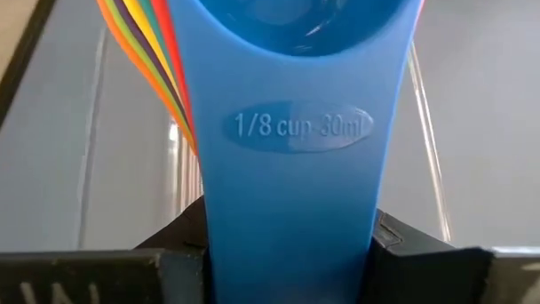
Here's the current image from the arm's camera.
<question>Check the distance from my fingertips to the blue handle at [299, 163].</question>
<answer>5.4 centimetres from the fingertips.</answer>
